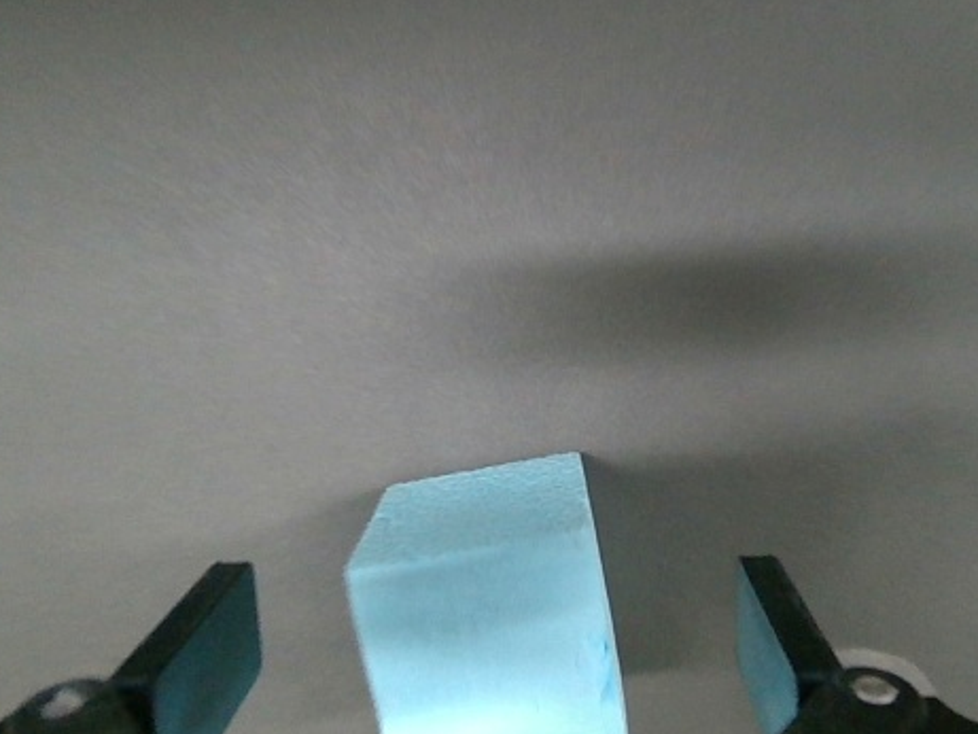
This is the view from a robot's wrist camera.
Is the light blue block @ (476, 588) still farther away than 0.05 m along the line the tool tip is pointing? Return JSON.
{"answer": false}
